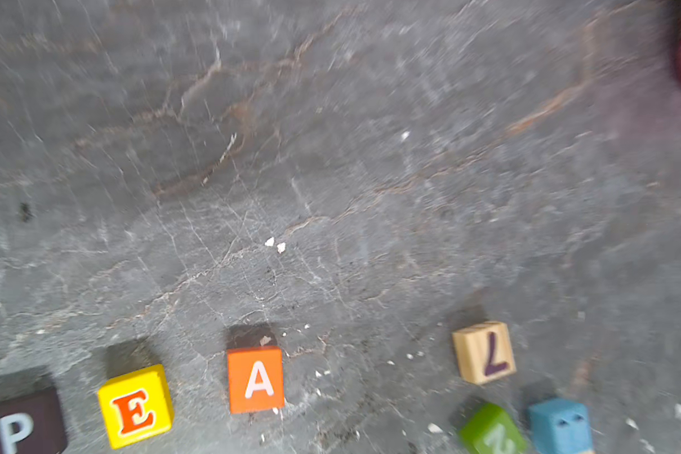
Operator: Compared with 80 millimetres, is the bare wooden block near 484,350 narrower?
Robot: yes
Operator: In the image, to move the green block near 495,444 to the bare wooden block near 484,350, is the direction down or up?
Robot: up
Operator: If the green block near 495,444 had to go to where the blue block near 560,415 is, what would the move be in the camera's left/right, up/down and forward/back directions? Answer in mm. Positive means right and up and forward.
Robot: [45, 14, 7]
